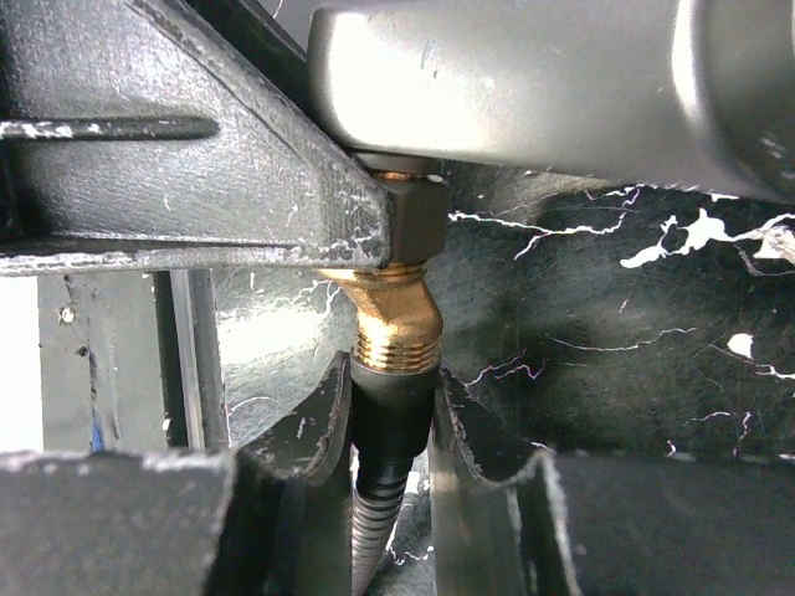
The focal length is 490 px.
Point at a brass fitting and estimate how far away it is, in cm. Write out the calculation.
Location: (399, 317)
Edges: (358, 326), (433, 299)
Span in pixels = √((433 − 358)² + (326 − 299)²) = 80 px
True span ≈ 1.7 cm
Distance = focal length × true span ÷ span in pixels = 490 × 1.7 ÷ 80 = 10.4 cm
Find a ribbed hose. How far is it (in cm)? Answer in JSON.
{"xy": [379, 491], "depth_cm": 12.4}
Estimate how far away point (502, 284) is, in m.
0.16
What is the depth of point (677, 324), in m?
0.13
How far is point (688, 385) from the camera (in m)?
0.13
